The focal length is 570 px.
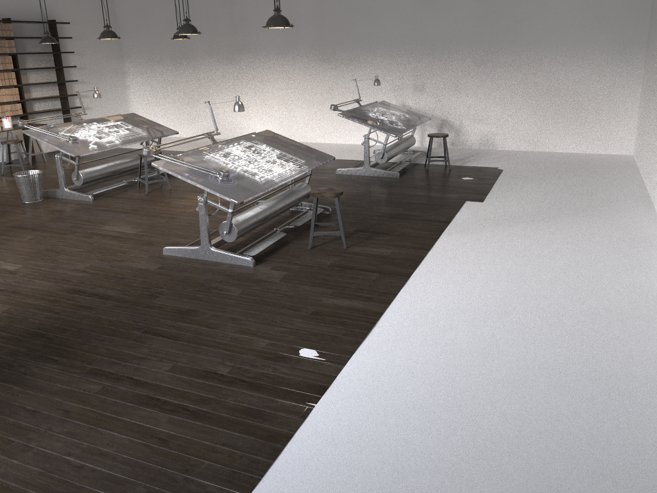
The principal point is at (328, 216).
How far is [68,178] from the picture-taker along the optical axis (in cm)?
880

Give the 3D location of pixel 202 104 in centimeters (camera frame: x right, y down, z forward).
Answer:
(-272, -241, 1227)

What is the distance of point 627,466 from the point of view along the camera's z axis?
2.52m

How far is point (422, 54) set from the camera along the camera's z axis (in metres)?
10.1

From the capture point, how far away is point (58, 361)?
11.6 feet

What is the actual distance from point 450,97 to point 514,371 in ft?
24.9

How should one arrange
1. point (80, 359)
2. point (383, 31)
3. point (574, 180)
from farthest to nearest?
1. point (383, 31)
2. point (574, 180)
3. point (80, 359)

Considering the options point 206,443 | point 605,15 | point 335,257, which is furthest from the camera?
point 605,15

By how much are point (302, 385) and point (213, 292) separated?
1.52 m

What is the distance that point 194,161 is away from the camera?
5.20 meters

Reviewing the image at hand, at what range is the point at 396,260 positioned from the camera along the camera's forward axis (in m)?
5.02

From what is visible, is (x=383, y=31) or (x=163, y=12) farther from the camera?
(x=163, y=12)

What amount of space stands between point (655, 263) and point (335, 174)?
15.4 feet

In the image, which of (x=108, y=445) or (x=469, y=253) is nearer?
(x=108, y=445)

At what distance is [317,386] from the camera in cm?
318

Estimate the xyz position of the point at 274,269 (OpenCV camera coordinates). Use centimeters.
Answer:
(-46, 45, 490)

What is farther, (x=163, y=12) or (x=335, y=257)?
(x=163, y=12)

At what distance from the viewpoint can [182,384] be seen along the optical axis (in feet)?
10.7

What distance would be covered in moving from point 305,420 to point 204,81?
1029 cm

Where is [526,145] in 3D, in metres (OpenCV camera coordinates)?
(3.43, -1.24, 9.85)

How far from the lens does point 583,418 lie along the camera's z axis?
9.36ft

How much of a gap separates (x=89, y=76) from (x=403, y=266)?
31.9 ft

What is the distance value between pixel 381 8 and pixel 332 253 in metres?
6.50
